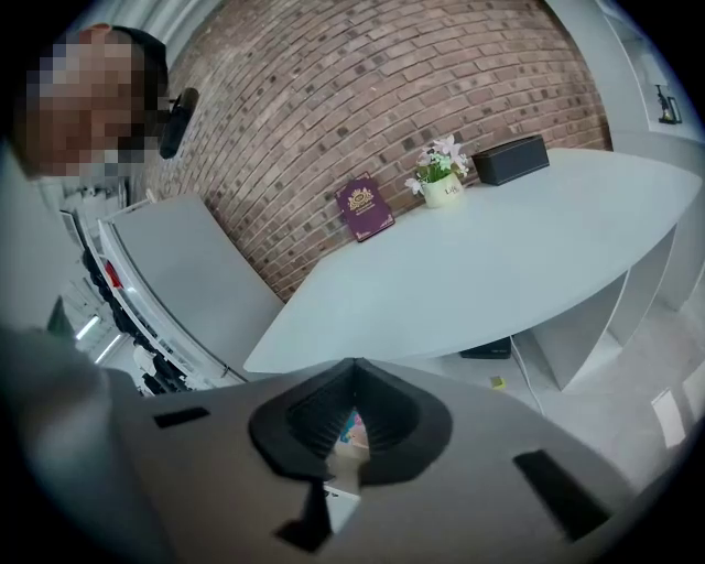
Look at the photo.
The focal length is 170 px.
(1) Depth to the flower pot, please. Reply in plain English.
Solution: From the viewpoint of this photo, the flower pot is 16.2 inches away.
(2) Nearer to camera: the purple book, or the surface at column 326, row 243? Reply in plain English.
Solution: Of the purple book and the surface at column 326, row 243, the lower depth value goes to the purple book.
